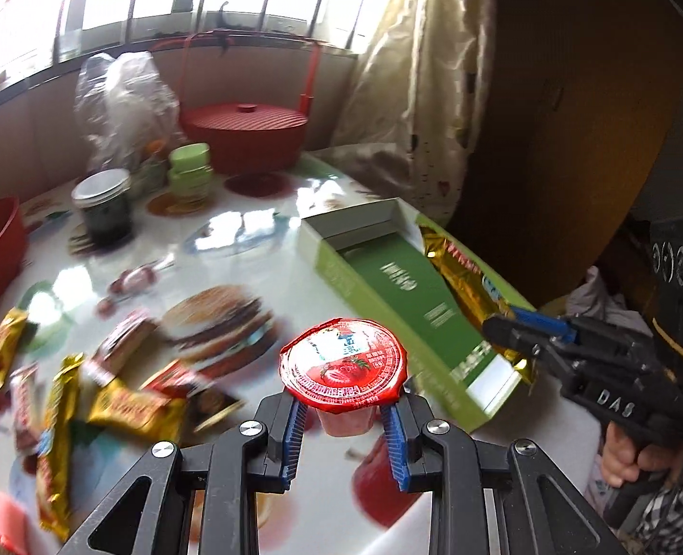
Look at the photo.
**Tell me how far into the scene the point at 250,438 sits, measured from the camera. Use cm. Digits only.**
7.0

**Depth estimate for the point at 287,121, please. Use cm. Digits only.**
42.4

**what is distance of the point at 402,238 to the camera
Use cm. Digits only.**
36.4

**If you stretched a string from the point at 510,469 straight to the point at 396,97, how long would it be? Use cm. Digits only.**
83.8

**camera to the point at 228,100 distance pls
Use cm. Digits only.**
49.8

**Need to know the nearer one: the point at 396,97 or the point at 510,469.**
point at 510,469

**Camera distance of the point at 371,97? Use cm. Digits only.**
68.2

